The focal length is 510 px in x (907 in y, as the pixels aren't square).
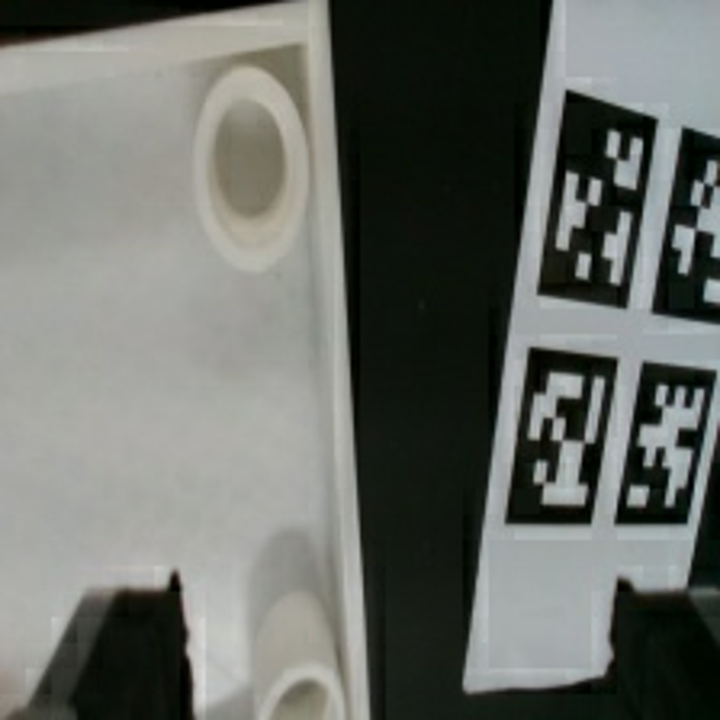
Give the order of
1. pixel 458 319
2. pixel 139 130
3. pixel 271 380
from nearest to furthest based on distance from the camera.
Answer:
1. pixel 139 130
2. pixel 271 380
3. pixel 458 319

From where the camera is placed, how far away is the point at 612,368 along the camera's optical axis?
0.779ft

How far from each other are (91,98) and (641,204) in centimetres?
21.9

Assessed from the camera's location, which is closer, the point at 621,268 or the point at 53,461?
the point at 53,461

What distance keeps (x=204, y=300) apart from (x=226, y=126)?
35 millimetres

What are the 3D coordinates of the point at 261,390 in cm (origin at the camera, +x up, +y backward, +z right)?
(-0.8, -19.0, -3.9)

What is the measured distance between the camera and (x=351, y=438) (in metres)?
0.204

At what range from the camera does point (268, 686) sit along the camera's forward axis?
0.603 ft

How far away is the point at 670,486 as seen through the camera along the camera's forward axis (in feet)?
0.857

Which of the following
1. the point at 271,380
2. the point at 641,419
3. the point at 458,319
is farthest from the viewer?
the point at 641,419

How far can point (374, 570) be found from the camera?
22.0 centimetres

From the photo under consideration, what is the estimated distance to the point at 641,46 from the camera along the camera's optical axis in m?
0.212

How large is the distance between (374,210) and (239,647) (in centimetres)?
11.2

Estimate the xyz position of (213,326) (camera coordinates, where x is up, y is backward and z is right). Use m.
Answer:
(0.006, -0.181, -0.054)

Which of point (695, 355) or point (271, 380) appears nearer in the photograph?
point (271, 380)

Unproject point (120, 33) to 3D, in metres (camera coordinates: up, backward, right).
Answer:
(0.057, -0.160, -0.077)

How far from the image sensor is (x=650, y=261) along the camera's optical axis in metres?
0.233

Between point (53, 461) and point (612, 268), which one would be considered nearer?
point (53, 461)

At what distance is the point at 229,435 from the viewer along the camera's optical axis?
19.0 centimetres

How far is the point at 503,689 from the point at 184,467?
0.166 meters

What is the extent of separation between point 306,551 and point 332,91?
10.2cm

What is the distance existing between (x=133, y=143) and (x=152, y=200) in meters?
0.012

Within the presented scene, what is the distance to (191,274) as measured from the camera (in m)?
0.176
